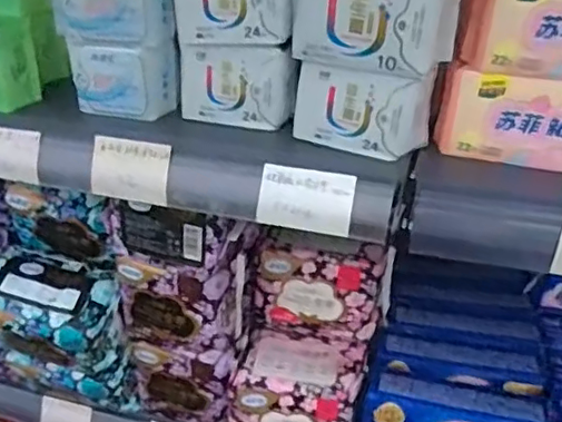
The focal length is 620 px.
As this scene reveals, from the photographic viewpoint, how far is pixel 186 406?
678 millimetres

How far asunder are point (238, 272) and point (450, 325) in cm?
26.3

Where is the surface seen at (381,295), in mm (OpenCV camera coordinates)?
(108, 92, 680)

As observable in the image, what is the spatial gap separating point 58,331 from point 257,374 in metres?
0.20

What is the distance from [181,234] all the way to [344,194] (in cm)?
16.5

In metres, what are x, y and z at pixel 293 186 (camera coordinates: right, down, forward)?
(0.009, -0.018, 0.467)

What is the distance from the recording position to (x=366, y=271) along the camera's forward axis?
0.63 metres

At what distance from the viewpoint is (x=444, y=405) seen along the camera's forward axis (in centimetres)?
61.5

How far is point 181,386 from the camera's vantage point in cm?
66.7

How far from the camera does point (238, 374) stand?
63.3 centimetres

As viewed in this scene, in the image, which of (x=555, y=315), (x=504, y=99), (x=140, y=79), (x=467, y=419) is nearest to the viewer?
(x=504, y=99)

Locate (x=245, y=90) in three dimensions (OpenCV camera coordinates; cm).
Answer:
(-2.9, -9.8, 50.9)

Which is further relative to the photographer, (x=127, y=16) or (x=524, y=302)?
(x=524, y=302)

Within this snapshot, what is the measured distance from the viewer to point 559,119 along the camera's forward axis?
0.45 meters

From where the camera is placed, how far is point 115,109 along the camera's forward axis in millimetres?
538

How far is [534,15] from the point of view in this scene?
1.384 ft

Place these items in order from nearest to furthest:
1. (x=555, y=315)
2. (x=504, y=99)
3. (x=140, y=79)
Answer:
(x=504, y=99) → (x=140, y=79) → (x=555, y=315)

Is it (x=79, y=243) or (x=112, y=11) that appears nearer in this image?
(x=112, y=11)

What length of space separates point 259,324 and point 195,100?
0.28m

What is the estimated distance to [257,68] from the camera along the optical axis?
49.5 cm

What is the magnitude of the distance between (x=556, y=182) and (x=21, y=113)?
0.46 meters

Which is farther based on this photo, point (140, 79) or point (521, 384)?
point (521, 384)

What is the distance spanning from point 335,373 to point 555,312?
293 millimetres
